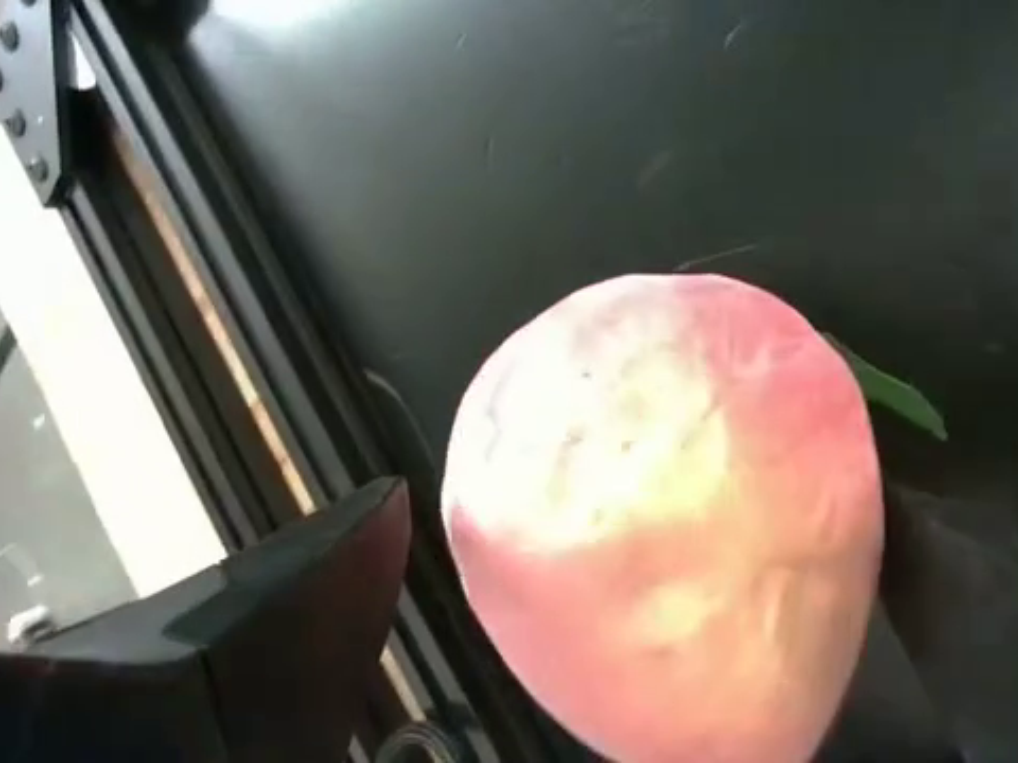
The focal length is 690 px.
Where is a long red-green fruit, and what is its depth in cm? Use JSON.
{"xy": [662, 480], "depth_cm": 8.6}
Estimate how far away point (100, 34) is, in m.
0.210
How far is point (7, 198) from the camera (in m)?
0.270
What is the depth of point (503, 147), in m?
0.165
